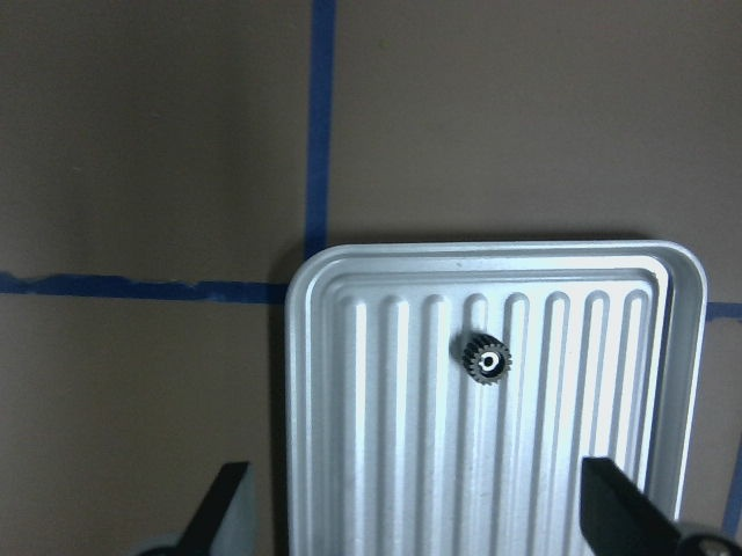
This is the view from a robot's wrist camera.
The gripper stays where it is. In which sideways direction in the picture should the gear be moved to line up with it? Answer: left
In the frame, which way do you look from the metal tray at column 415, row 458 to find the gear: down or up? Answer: up
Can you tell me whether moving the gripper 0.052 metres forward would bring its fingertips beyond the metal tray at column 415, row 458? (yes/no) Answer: No.
